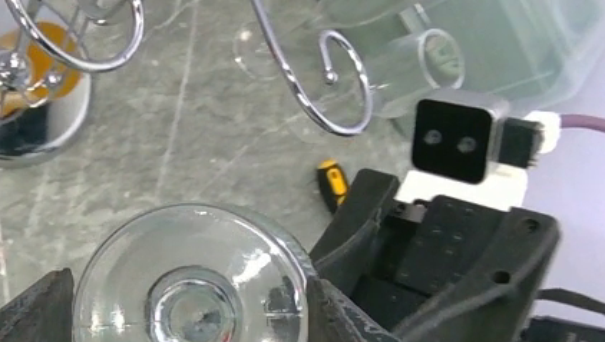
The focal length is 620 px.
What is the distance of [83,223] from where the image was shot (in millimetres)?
507

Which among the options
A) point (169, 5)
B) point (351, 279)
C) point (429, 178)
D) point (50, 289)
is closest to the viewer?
point (50, 289)

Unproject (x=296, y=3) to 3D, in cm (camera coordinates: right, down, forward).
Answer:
(-1.0, -18.8, 71.8)

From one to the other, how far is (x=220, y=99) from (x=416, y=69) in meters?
0.19

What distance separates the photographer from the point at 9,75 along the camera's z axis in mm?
461

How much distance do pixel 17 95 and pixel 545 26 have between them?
1.589ft

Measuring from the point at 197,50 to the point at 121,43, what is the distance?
8.3 cm

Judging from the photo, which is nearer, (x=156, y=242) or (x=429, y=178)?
(x=156, y=242)

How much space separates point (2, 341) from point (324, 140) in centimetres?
62.4

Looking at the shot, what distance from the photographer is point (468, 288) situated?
25.7cm

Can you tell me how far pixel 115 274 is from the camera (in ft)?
0.47

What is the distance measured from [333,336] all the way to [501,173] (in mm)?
240

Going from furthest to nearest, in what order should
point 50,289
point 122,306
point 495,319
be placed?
1. point 495,319
2. point 122,306
3. point 50,289

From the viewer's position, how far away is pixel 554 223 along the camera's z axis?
282mm

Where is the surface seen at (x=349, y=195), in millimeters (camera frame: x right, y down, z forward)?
(22, 13, 319)

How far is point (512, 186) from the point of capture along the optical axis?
0.32 metres

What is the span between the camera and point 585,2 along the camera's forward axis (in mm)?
699

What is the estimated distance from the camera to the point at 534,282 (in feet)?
0.90

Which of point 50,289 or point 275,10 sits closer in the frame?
point 50,289

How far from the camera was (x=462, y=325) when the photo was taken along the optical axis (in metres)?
0.26

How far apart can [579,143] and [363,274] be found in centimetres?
59.4

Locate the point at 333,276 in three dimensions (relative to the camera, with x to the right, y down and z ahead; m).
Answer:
(0.013, 0.047, 0.278)

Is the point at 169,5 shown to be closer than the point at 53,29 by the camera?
No
